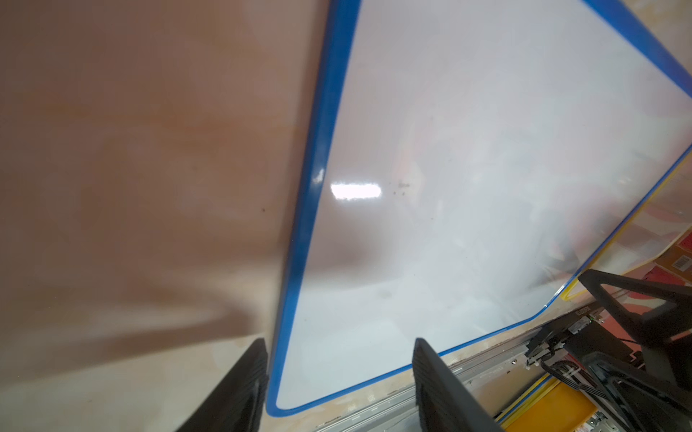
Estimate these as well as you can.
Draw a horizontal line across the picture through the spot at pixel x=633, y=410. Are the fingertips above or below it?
above
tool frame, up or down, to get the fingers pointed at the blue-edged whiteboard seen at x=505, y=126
up
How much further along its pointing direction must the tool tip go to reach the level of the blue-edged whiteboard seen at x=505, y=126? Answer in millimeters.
32 mm
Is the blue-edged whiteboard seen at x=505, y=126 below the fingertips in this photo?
no
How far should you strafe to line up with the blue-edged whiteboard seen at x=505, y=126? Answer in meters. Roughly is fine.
0.06 m to the right
